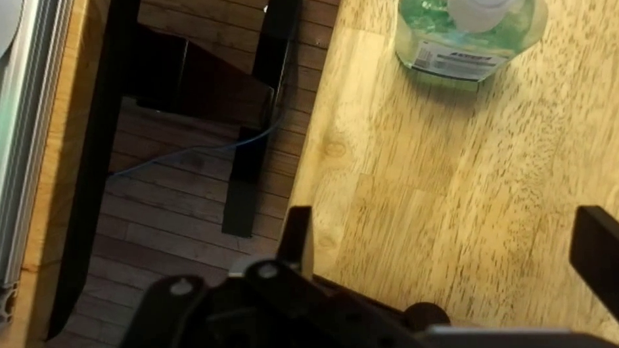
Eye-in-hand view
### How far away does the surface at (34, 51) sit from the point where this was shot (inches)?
15.2

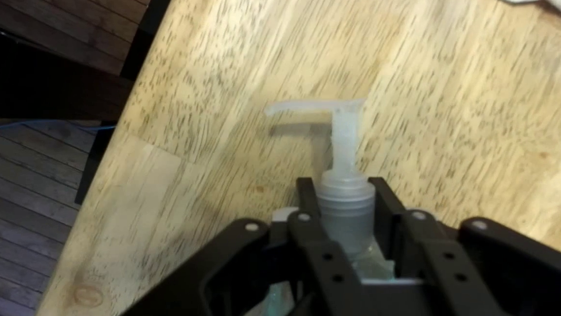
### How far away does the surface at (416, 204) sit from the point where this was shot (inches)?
7.6

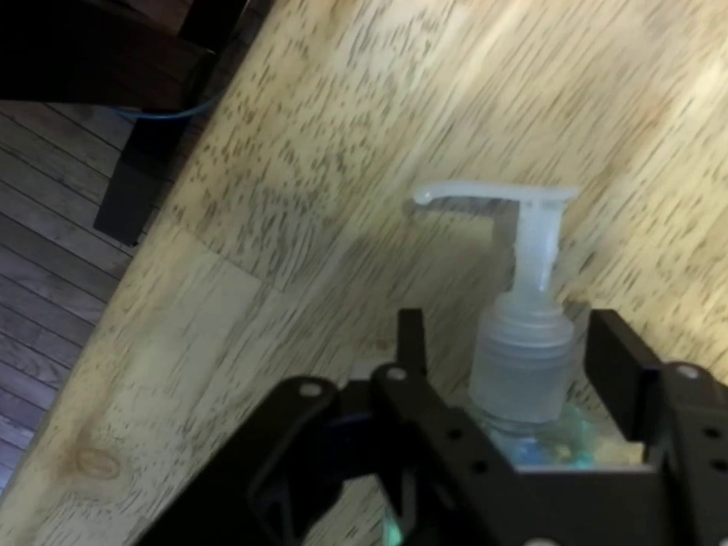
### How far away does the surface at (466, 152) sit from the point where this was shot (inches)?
6.4

